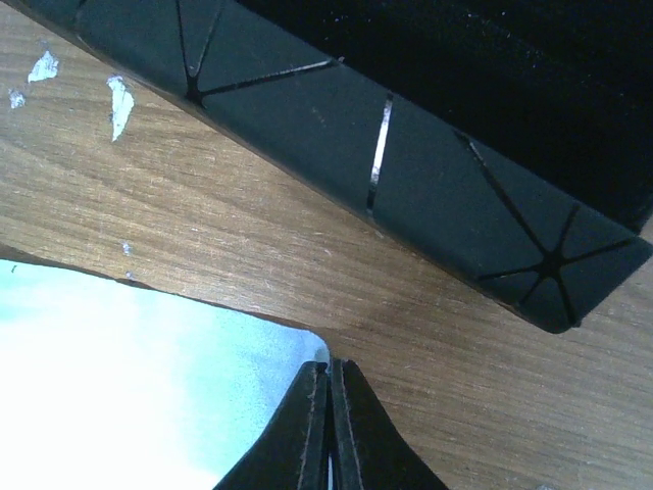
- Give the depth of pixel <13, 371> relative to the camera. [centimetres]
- Pixel <13, 371> sits about 10.7 cm away.
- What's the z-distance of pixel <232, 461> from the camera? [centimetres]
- It's roughly 10.1 cm from the lens.
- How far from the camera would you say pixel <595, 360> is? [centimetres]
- Approximately 8.9 cm.
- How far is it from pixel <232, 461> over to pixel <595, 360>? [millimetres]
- Best guess: 90 mm.
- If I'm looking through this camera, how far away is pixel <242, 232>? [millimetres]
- About 98 mm.
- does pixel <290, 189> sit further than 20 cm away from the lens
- No.
